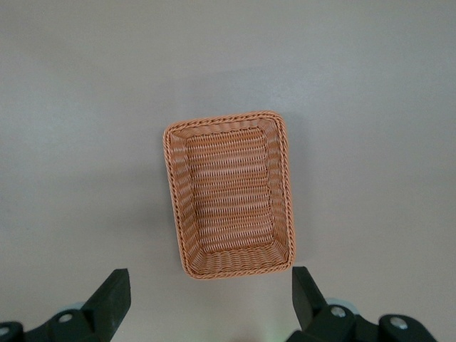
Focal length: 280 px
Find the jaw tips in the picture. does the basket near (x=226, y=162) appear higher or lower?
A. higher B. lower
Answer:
A
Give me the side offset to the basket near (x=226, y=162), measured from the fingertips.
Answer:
Right: 9 mm
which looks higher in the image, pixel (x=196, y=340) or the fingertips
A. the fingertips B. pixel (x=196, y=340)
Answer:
A
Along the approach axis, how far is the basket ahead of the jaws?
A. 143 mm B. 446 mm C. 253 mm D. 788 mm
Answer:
B
